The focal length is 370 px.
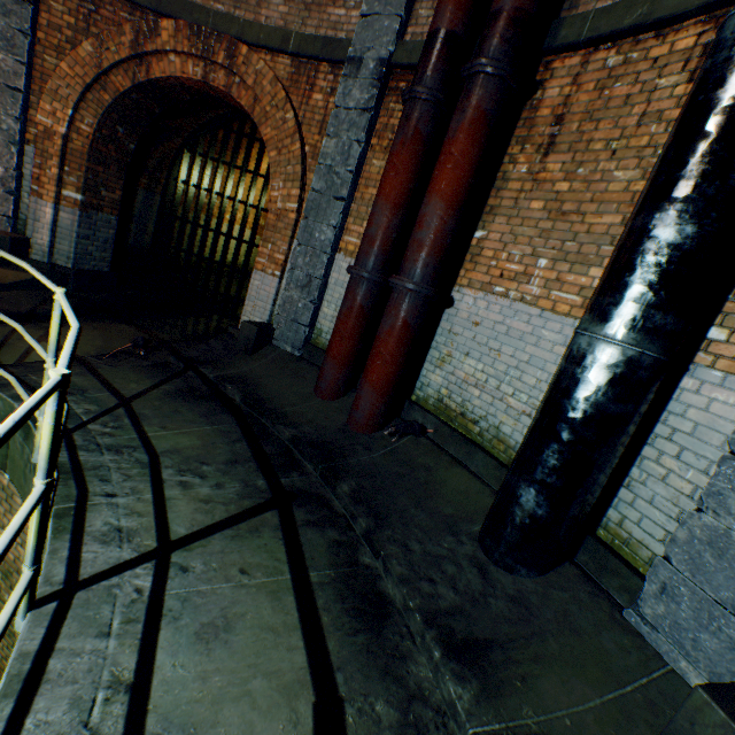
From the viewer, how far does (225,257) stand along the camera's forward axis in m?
9.37

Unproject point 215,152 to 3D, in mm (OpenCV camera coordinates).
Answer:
(-4057, -5740, 9797)

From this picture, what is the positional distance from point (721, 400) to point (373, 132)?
16.4ft

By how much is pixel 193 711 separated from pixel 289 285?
198 inches

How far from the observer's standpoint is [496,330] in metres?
3.94

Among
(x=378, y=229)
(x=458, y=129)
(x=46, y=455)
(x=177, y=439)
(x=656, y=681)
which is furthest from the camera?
(x=378, y=229)

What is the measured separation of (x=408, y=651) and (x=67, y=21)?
9213mm

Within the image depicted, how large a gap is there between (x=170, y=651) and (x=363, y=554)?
55.1 inches

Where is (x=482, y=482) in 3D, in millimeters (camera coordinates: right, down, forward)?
(1140, 1140, 3631)

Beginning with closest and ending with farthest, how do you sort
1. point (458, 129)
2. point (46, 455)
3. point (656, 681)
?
point (46, 455) → point (656, 681) → point (458, 129)

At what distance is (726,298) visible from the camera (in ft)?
8.02

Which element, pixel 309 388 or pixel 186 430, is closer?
pixel 186 430

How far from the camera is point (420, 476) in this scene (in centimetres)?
378

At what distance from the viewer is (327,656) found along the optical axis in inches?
78.9

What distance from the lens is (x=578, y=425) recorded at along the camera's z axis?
8.27 feet

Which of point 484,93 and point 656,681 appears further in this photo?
point 484,93

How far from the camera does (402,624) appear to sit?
2.35 m

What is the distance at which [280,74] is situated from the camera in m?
5.66

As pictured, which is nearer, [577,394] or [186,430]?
[577,394]

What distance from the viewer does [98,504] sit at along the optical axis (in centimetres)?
244

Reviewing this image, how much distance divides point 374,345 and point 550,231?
7.01 feet

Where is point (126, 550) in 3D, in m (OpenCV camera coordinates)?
(-1.44, 1.10, 2.20)

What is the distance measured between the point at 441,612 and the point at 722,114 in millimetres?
3432
